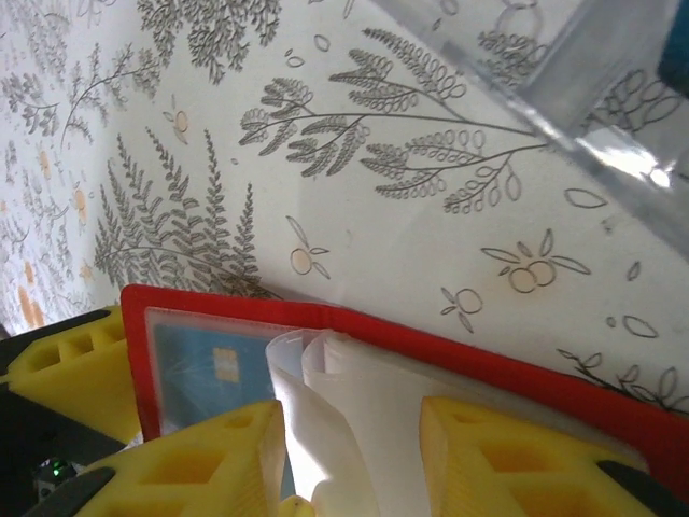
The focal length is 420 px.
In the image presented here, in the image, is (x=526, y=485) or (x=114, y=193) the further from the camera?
(x=114, y=193)

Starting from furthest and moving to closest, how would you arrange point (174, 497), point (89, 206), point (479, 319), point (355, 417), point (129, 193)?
point (89, 206)
point (129, 193)
point (355, 417)
point (479, 319)
point (174, 497)

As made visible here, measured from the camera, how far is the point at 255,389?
0.418 ft

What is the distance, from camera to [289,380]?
116 mm

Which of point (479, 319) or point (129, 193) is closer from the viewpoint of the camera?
point (479, 319)

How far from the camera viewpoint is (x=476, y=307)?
9.0 cm

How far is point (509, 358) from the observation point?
87mm

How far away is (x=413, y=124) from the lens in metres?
0.091

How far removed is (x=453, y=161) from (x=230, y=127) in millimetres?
78

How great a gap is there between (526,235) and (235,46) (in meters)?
0.100

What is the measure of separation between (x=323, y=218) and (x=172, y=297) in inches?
2.21

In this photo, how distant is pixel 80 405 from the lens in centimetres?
14.9

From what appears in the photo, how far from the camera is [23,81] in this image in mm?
262

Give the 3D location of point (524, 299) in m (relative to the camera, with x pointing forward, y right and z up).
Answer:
(0.083, 0.035, -0.008)

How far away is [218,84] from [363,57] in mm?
59

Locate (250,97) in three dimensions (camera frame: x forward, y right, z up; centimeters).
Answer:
(12.4, -2.9, 4.8)

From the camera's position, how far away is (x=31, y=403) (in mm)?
138

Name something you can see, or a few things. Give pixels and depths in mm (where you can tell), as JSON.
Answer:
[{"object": "clear acrylic rack", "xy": [603, 97]}, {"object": "white plastic leaves", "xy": [323, 377], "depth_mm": 112}]
